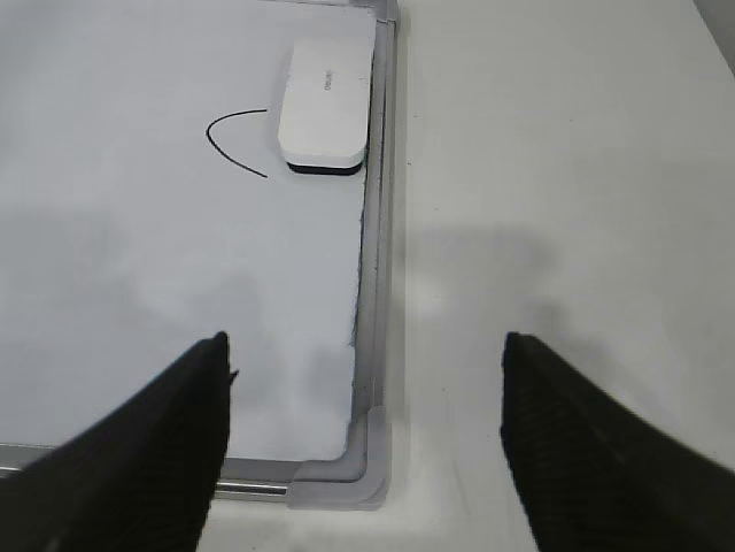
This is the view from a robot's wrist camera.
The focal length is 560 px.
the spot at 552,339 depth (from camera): 35 centimetres
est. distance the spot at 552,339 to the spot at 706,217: 16 centimetres
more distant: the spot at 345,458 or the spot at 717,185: the spot at 717,185
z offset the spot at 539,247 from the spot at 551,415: 29 centimetres
